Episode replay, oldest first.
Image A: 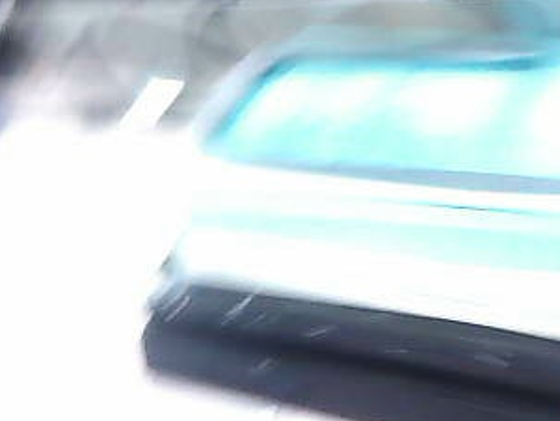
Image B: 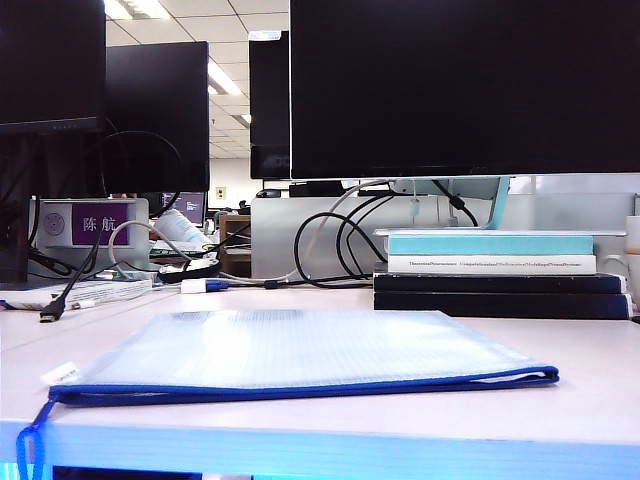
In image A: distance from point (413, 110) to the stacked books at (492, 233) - 10 cm
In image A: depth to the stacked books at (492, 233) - 38 cm
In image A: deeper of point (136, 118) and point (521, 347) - point (136, 118)
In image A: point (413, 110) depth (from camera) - 45 cm
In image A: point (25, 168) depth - 67 cm
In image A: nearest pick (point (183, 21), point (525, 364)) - point (525, 364)
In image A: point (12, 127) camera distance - 73 cm
